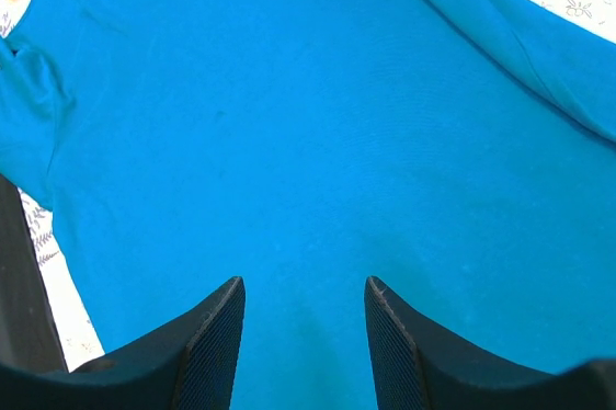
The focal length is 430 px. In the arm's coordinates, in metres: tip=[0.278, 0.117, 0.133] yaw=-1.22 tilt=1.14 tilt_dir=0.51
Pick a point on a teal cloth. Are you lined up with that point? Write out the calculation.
Teal cloth: pixel (303, 128)
Where the gripper would land if lowered vertically: (368, 309)
Offset right in the image ≈ -0.042 m
Offset up in the image ≈ 0.124 m
Image right, in the arm's axes = (cos(yaw), sin(yaw)) = (cos(-1.22), sin(-1.22)) = (0.344, -0.939)
Image up, in the arm's axes = (-sin(yaw), cos(yaw)) = (0.939, 0.344)
Move = offset right × image right + offset up × image up = -0.042 × (0.344, -0.939) + 0.124 × (0.939, 0.344) = (0.102, 0.082) m
Goal = tip + move = (0.278, 0.117) + (0.102, 0.082) = (0.380, 0.199) m
Length of the move = √(0.102² + 0.082²) = 0.131 m
Lined up (within 0.02 m)? 0.131 ≥ 0.02, so no
